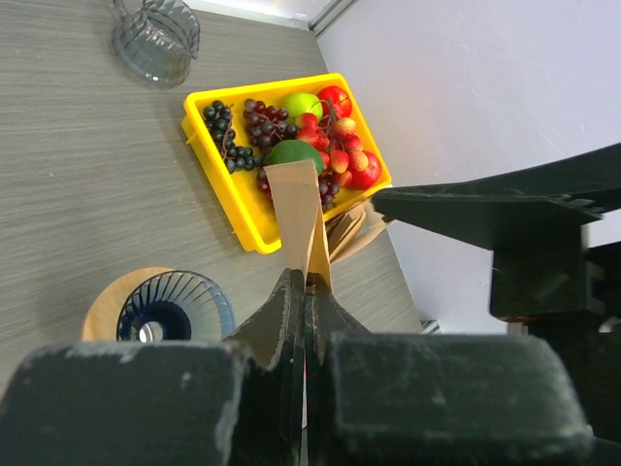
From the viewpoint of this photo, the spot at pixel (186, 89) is 594 mm away.
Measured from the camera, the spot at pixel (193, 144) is 561 mm away.
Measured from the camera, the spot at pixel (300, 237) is 117 mm away.
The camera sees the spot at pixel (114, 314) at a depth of 316 mm.
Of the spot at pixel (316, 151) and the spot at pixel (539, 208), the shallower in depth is the spot at pixel (539, 208).
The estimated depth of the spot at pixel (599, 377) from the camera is 136 mm.
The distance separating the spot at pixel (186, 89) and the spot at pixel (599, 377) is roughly 614 mm.
